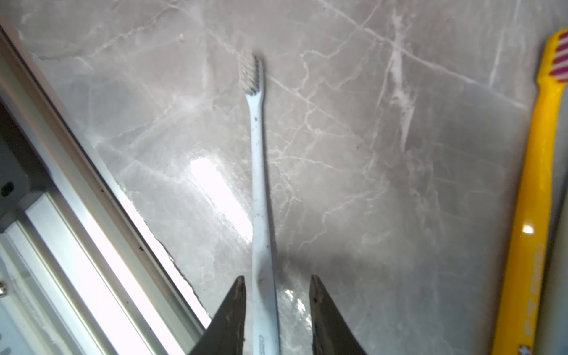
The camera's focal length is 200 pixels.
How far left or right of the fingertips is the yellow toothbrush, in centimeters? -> Right 11.6 cm.
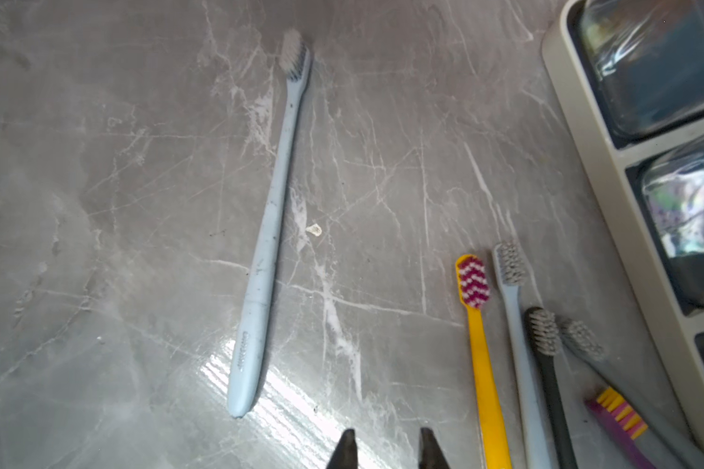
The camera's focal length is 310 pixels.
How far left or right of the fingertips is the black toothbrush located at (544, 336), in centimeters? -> Right 7.2 cm.
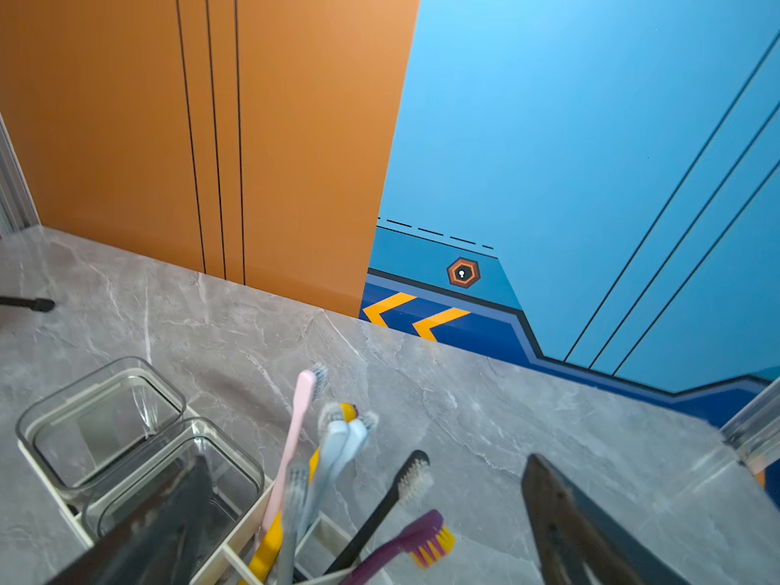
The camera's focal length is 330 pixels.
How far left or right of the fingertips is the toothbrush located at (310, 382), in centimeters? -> Left 3.0 cm.
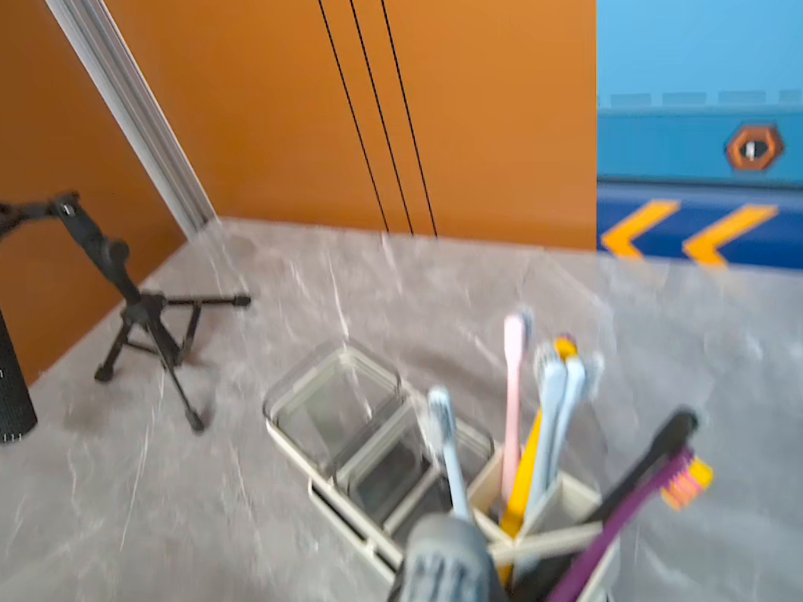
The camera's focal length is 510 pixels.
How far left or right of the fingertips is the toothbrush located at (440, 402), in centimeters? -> Left 0.4 cm.
